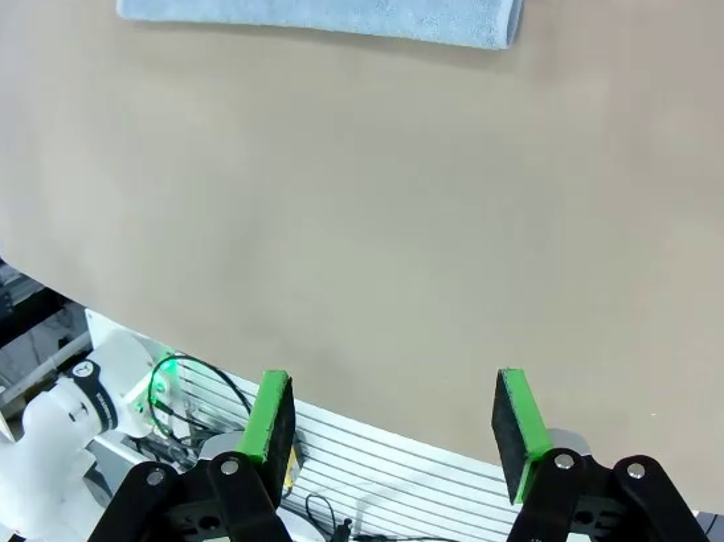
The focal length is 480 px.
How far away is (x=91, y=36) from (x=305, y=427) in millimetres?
594

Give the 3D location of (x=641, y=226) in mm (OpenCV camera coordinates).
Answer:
(188, -30, 285)

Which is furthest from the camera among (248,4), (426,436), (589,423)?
(426,436)

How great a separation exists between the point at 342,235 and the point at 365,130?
8.7 centimetres

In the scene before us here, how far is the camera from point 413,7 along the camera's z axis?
274 millimetres

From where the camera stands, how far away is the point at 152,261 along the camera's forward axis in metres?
0.479

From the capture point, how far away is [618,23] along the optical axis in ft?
0.789

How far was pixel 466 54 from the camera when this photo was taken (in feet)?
0.945

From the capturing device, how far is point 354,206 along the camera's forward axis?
36.4 centimetres

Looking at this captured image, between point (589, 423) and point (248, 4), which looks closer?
point (248, 4)

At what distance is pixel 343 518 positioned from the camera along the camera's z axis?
761mm

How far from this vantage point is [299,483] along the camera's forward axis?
764 millimetres

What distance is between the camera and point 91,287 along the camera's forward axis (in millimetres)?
549

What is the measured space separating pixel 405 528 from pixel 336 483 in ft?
0.453

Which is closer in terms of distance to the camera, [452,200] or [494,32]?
[494,32]

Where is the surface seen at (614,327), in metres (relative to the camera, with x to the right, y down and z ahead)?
(0.186, 0.042, 0.319)

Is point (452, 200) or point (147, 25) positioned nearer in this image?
point (452, 200)

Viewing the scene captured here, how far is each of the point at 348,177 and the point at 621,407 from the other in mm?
286

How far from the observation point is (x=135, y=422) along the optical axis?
73.4 centimetres

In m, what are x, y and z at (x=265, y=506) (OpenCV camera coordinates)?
(-0.020, 0.048, 0.088)

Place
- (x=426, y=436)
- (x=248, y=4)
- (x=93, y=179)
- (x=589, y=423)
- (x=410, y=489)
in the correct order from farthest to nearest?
(x=410, y=489) > (x=93, y=179) > (x=426, y=436) > (x=589, y=423) > (x=248, y=4)

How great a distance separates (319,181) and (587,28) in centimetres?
22.4

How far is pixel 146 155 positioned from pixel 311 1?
0.229 metres
